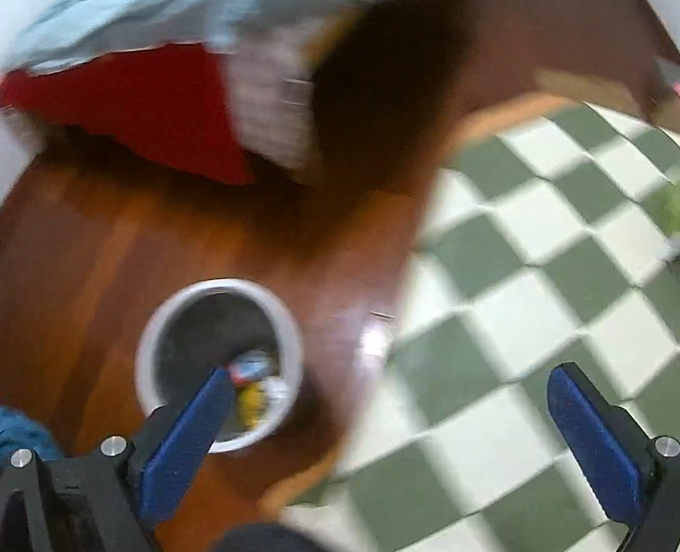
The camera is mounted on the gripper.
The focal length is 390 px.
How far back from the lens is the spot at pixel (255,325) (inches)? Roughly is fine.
Looks like 25 inches.
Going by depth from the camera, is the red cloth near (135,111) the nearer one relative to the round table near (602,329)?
no
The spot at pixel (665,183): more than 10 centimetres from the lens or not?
yes
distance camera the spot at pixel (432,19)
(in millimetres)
I'd say 1327 millimetres.
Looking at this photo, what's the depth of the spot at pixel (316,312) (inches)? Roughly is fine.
Maybe 32 inches.
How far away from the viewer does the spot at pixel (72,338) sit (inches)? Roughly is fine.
Somewhere near 35 inches.
